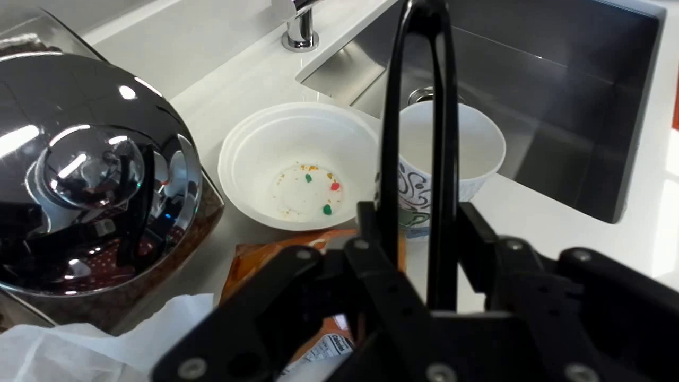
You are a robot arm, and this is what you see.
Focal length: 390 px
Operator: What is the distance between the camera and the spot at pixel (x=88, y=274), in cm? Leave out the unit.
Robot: 20.9
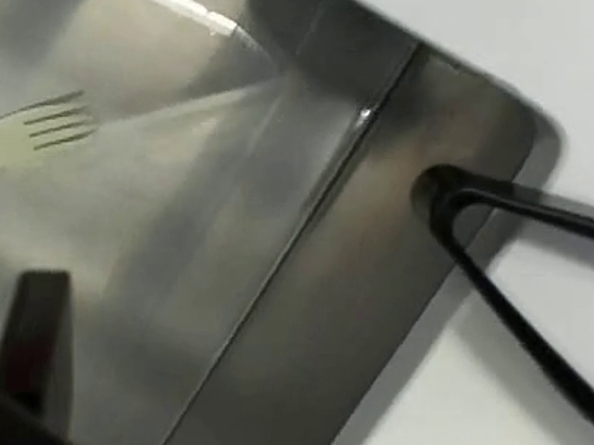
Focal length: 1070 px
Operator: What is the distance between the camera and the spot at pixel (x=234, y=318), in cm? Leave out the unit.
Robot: 54.7
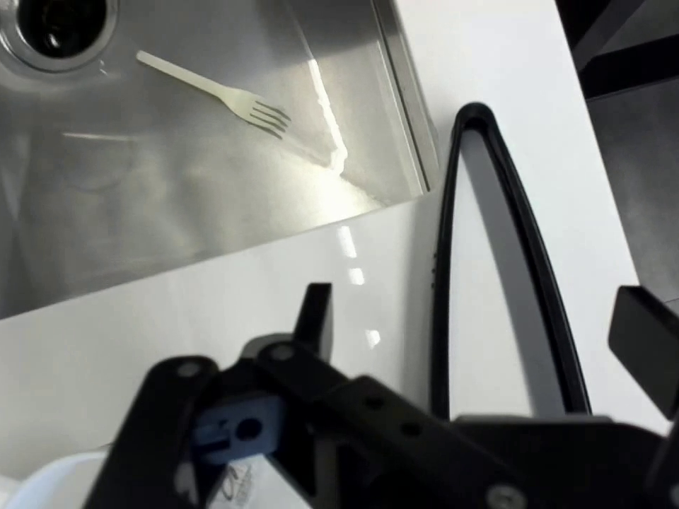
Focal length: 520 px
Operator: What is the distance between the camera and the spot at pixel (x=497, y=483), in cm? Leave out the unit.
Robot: 7.0
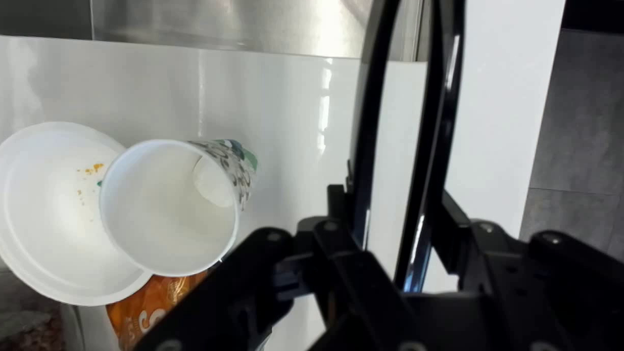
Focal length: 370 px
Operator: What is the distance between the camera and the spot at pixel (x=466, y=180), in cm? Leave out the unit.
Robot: 32.2
